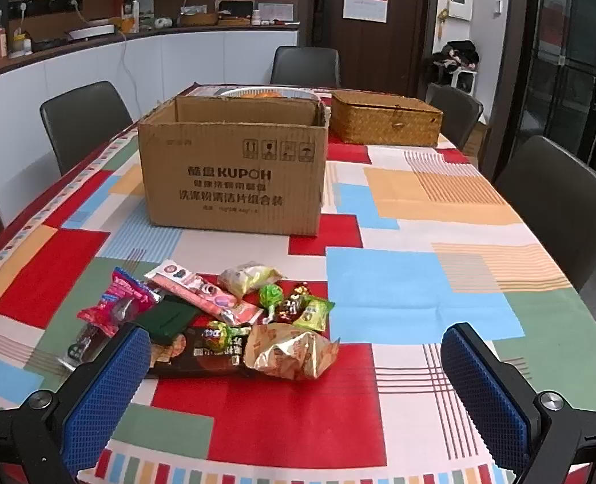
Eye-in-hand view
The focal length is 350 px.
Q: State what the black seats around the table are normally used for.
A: They are chairs, used for sitting on.
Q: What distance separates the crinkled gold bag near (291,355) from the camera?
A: about 26.8 cm
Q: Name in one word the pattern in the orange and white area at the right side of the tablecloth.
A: Stripes
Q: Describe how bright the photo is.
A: The room is lit well enough to see the table and everything on it clearly.
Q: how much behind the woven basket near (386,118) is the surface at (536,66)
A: about 70.9 cm
